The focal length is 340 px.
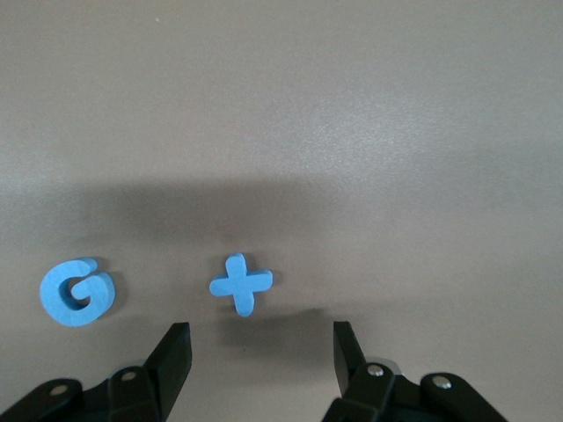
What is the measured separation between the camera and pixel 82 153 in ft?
0.531

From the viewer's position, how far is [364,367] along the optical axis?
0.113 m

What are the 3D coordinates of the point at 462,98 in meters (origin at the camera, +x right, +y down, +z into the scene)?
(0.086, -0.055, 0.162)

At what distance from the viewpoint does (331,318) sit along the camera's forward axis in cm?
17.2

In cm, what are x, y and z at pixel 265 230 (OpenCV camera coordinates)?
(-0.9, 0.9, 16.7)

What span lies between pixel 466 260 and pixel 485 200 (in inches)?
1.22

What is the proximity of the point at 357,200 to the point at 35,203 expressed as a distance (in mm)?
157

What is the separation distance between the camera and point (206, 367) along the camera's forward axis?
0.173 m

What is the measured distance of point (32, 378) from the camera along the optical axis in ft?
0.564

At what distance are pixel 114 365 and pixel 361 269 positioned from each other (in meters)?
0.135

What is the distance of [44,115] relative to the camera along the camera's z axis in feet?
0.525

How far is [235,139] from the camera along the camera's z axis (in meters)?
0.162

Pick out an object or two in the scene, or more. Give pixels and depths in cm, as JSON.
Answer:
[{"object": "blue plus", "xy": [241, 282], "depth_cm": 16.4}]

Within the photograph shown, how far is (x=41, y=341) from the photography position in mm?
170

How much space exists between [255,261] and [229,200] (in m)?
0.033
